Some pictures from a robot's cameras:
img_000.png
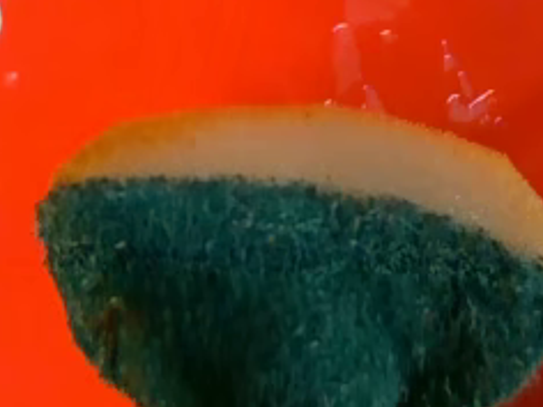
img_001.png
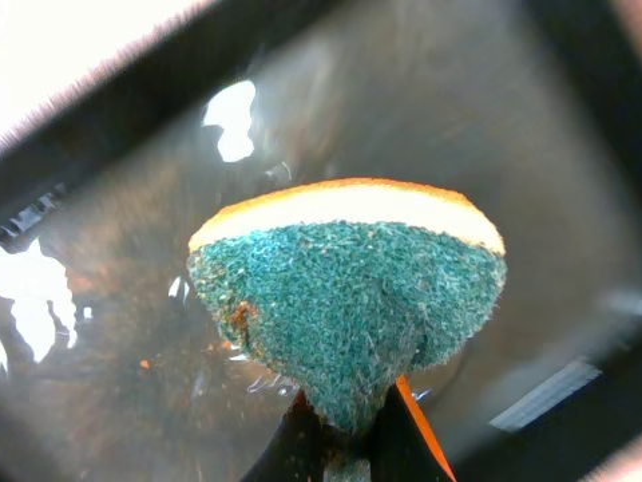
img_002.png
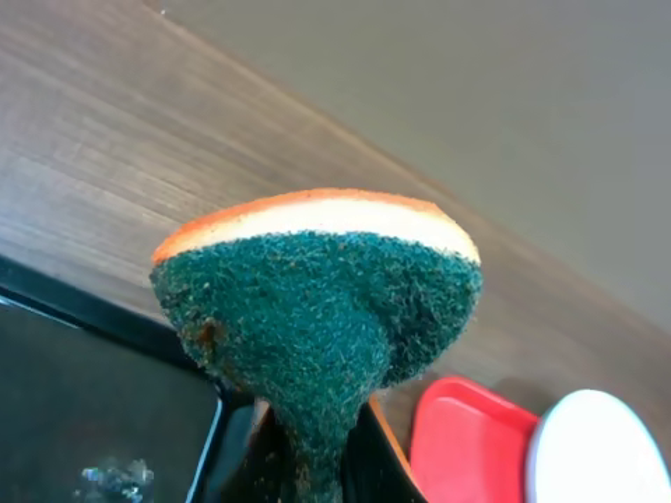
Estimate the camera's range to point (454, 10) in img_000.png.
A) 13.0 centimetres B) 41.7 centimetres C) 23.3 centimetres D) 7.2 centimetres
C) 23.3 centimetres
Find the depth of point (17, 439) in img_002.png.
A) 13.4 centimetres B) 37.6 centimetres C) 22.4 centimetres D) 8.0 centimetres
C) 22.4 centimetres
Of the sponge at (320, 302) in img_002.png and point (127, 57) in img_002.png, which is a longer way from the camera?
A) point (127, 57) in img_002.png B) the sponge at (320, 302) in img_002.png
A) point (127, 57) in img_002.png
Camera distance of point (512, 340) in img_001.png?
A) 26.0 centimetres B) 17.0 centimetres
B) 17.0 centimetres
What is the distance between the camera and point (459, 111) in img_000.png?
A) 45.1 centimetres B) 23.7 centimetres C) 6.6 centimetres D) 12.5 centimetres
B) 23.7 centimetres
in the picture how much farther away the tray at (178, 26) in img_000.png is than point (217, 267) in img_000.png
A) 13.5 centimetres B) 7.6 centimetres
A) 13.5 centimetres
